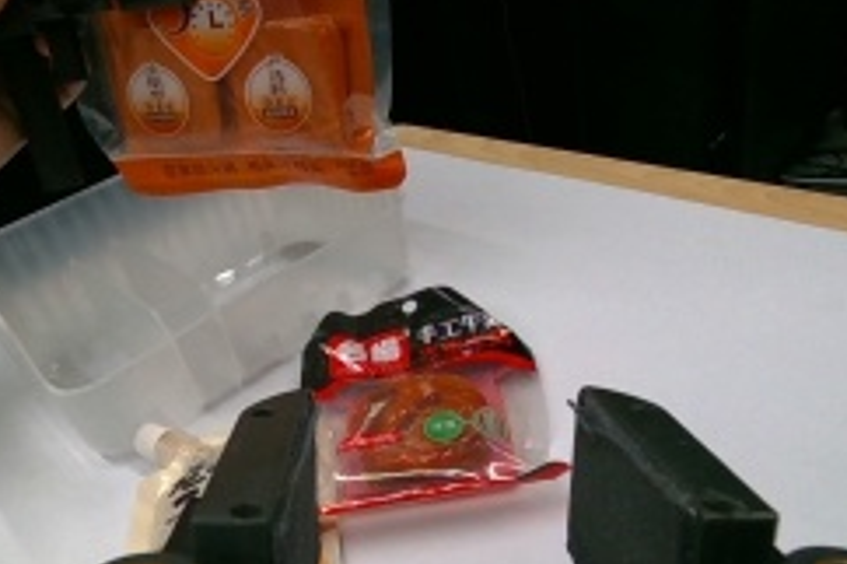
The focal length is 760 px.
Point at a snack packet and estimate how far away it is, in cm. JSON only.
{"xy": [239, 89], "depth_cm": 38.8}
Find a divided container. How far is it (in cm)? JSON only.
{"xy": [176, 303], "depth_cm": 40.7}
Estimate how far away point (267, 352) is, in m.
0.414
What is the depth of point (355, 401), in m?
0.347
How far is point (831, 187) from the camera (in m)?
1.753
